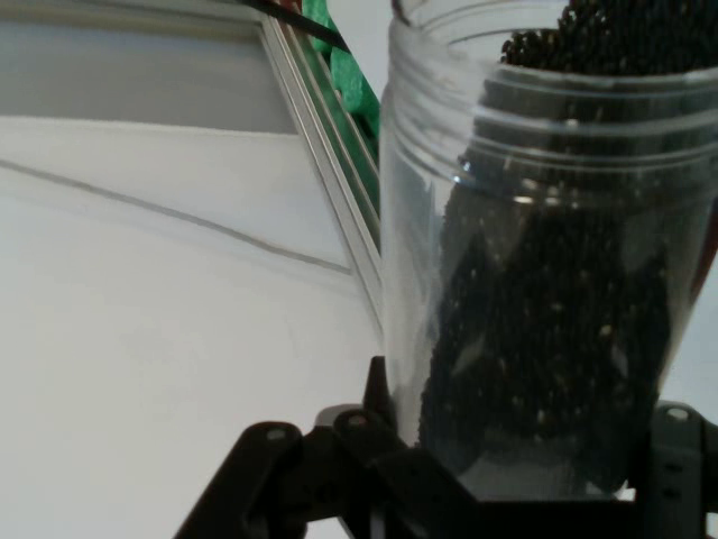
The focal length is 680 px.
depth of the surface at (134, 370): 62.6 cm
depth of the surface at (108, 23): 101.9 cm
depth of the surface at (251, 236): 79.0 cm
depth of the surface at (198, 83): 98.1 cm
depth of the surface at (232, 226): 79.3 cm
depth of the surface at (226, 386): 64.1 cm
